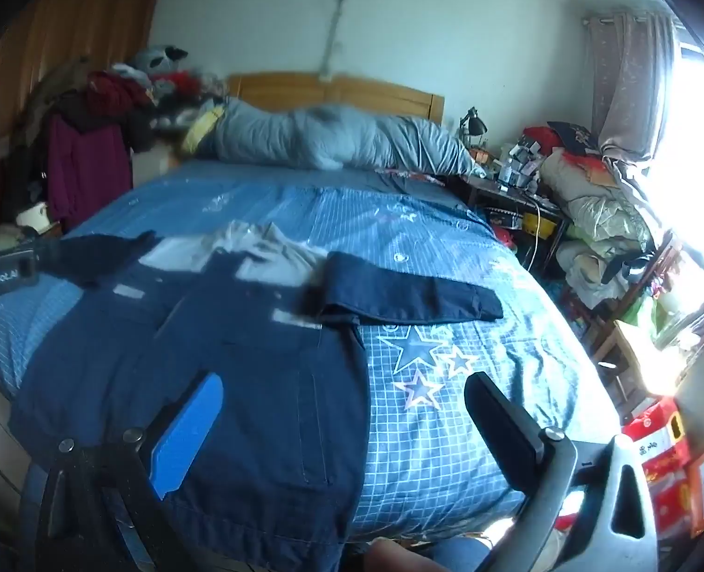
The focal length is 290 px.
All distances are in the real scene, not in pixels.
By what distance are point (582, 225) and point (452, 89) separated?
4.099ft

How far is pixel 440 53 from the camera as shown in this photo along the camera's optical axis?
1428 mm

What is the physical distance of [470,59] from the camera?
143.3 centimetres

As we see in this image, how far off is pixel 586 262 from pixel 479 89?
1403 millimetres

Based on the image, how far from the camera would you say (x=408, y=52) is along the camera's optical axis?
143.4 centimetres

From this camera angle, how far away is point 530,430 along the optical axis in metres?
0.065

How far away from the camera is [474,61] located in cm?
143.6

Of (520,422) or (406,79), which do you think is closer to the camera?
(520,422)

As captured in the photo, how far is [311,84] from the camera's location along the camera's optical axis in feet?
4.966

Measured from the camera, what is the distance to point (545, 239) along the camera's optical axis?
1.276 metres

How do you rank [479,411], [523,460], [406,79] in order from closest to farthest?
[523,460] < [479,411] < [406,79]

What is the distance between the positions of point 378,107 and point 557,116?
152.8cm

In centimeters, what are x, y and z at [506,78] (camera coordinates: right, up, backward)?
(115.4, 154.0, -148.1)

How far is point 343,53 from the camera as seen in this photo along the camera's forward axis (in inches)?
56.36

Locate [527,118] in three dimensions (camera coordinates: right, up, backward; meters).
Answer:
(1.352, 1.286, -1.615)

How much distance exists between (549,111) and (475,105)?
0.728 m

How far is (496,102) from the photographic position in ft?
5.174

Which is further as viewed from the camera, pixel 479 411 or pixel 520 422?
pixel 479 411

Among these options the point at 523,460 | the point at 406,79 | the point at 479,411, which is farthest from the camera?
the point at 406,79

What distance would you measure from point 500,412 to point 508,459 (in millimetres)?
16

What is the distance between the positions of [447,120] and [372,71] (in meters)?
0.603

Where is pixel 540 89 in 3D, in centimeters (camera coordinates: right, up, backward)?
(149.7, 155.3, -148.7)
